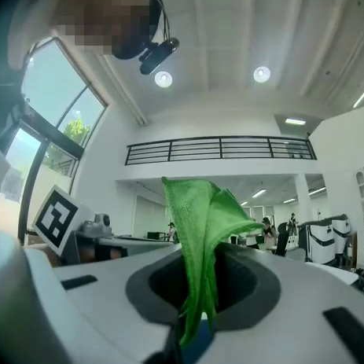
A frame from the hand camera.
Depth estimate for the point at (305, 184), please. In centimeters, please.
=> Approx. 204.2 centimeters
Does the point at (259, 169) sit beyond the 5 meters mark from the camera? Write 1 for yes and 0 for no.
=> 0
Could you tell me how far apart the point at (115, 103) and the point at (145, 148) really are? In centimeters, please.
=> Approx. 177.0 centimeters
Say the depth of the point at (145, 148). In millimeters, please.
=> Approx. 3786 millimeters
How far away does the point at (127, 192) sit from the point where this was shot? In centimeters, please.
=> Approx. 395.0 centimeters
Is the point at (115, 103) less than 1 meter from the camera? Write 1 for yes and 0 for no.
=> 0
